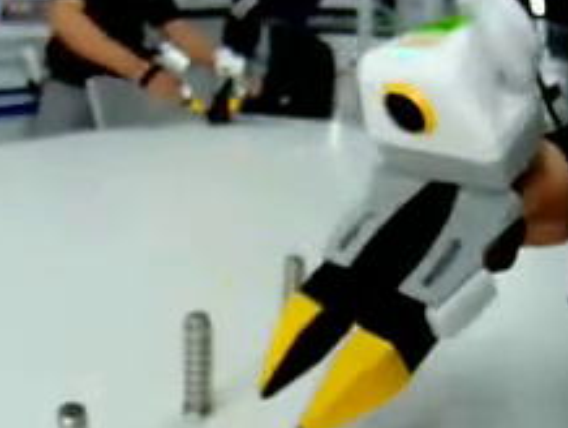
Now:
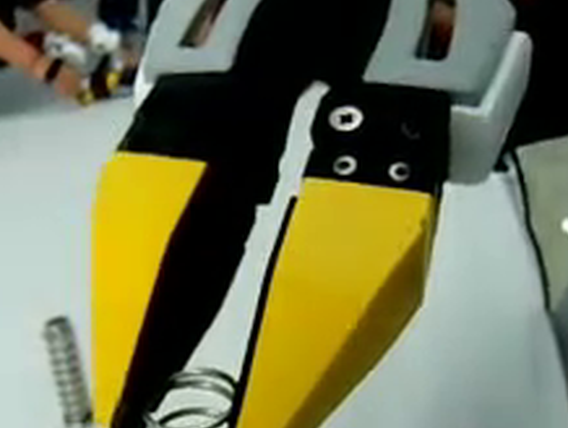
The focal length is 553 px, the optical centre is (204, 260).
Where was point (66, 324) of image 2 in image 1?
[206, 320]
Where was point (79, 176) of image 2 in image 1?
[201, 192]
